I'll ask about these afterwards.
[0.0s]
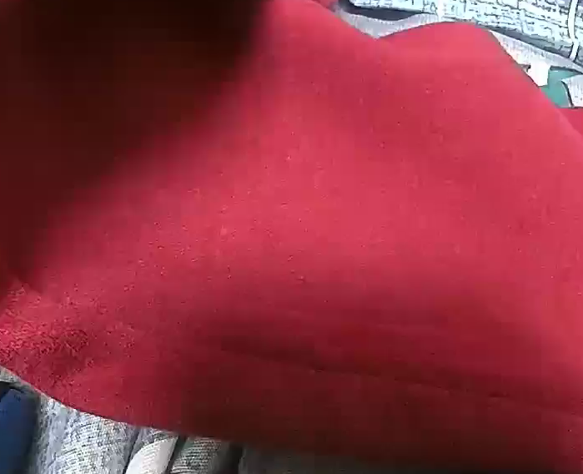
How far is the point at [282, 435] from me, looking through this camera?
About 3.0 in.
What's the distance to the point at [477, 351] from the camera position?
About 3.0 in.
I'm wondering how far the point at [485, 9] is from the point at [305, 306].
About 8.5 in.
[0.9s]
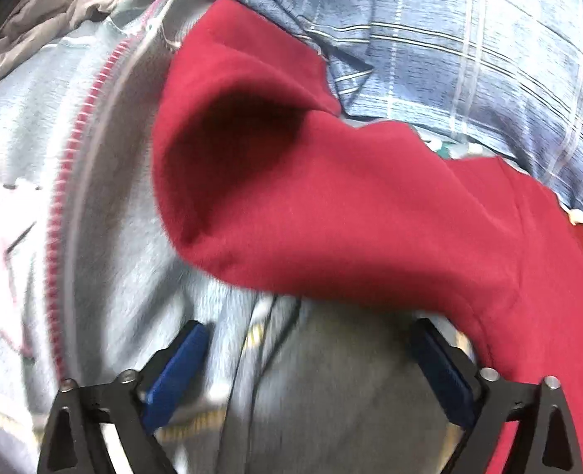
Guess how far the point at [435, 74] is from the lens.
About 7.5 in.
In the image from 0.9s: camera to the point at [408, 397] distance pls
About 3.5 in.
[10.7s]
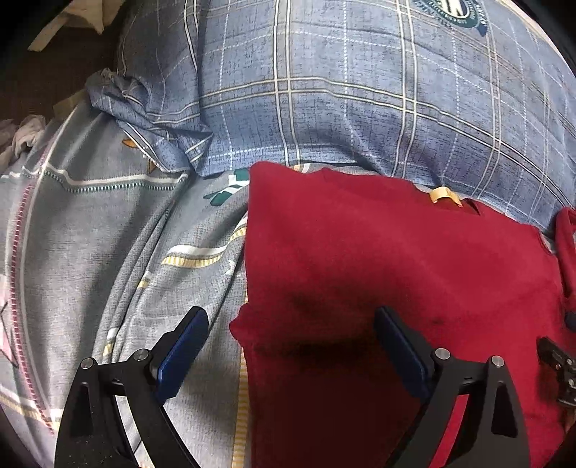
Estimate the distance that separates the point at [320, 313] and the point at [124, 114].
About 12.3 in.
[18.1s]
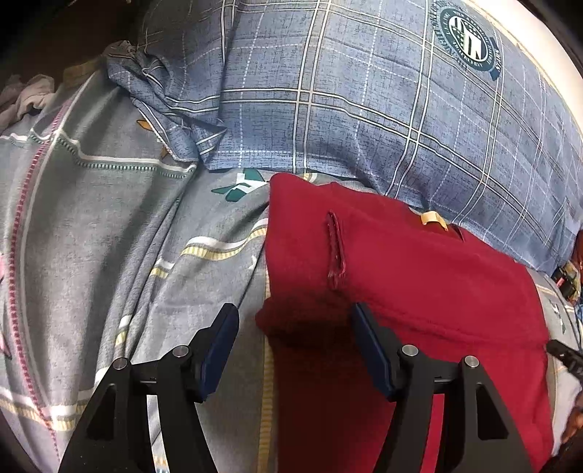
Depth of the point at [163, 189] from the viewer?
About 8.1 in.
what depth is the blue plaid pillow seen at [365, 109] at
About 9.3 in.
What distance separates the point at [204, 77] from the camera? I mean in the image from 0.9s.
About 2.7 in.
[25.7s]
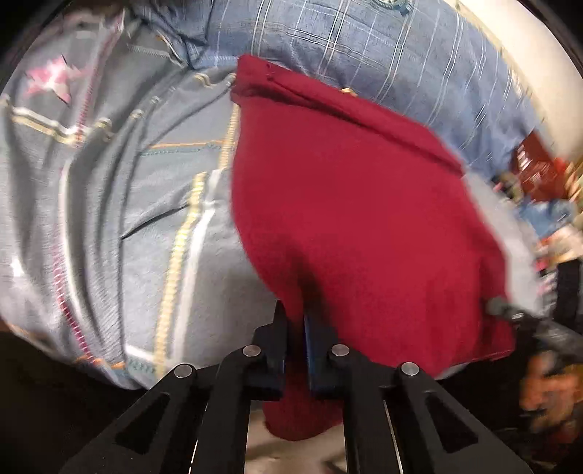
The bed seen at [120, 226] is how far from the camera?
About 4.6 in.
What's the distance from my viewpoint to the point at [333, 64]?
About 14.0 in.
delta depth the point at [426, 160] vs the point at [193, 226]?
About 5.4 in.
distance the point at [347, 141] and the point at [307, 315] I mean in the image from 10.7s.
About 8.1 in.
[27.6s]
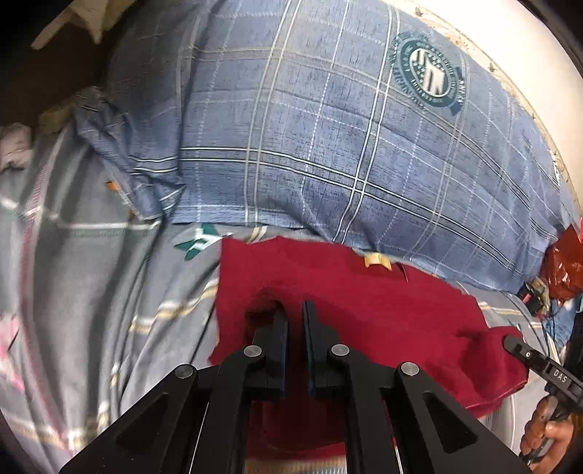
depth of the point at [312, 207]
About 12.4 in.
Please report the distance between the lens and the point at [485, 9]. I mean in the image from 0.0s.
About 8.9 in.
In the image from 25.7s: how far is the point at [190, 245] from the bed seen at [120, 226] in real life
About 2.2 in.
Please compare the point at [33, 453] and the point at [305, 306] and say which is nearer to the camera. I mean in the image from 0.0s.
The point at [305, 306].
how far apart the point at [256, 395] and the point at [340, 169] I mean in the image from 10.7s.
About 9.3 in.
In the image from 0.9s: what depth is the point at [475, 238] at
About 4.2 in.
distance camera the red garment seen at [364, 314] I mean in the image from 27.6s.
About 8.9 in.
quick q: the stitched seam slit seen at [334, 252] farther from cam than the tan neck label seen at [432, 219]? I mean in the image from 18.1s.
No.
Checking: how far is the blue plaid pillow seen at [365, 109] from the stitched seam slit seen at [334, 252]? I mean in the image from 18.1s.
About 8.1 in.
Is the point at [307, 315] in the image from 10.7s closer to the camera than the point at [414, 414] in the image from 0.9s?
No.
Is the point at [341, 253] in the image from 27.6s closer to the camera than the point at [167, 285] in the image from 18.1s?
No.
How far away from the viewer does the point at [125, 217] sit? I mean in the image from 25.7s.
About 4.8 in.
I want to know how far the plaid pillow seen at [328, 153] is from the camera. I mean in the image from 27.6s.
About 11.2 in.
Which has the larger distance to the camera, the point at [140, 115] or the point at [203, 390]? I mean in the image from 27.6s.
The point at [140, 115].
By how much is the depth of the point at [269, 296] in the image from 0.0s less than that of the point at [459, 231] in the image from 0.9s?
1.4 in.
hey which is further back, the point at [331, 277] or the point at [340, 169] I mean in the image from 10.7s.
The point at [340, 169].
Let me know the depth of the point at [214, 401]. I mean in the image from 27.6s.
About 2.2 in.
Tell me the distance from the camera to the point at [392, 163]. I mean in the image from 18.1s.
About 10.6 in.
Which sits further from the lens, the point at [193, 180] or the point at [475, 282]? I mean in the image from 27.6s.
The point at [475, 282].
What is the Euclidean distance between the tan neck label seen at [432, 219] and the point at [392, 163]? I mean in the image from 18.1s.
About 3.7 in.
